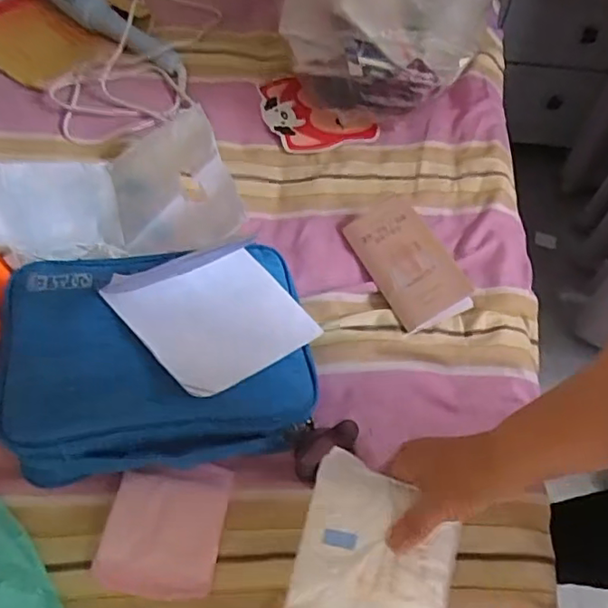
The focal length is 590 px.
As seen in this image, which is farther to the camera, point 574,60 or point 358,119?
point 574,60

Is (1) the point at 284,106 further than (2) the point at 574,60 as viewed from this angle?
No

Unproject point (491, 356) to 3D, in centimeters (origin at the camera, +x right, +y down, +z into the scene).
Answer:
(20.4, 5.8, 64.5)

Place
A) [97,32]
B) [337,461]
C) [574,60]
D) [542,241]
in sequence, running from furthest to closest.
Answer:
[542,241], [574,60], [97,32], [337,461]

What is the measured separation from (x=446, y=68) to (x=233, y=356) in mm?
500

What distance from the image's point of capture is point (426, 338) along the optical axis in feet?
2.148

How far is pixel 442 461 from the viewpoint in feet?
1.387

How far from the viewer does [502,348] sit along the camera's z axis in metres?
0.648

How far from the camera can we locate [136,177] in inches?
28.99

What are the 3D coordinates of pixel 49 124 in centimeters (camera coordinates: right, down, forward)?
(-36.7, -25.9, 85.0)

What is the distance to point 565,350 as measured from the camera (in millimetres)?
1258

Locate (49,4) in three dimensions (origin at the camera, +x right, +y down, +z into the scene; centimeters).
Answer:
(-40.7, -47.7, 94.2)

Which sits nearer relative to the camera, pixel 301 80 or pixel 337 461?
pixel 337 461

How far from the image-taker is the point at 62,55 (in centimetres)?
99.2

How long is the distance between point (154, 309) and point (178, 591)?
24.3 cm

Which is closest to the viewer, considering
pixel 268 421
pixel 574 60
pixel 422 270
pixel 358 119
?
pixel 268 421

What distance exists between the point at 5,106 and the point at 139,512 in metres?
0.641

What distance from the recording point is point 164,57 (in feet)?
2.955

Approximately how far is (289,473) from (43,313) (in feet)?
0.901

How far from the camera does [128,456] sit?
0.516 metres

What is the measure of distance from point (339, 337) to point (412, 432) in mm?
129

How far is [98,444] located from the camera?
492 mm

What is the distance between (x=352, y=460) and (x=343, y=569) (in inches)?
3.14
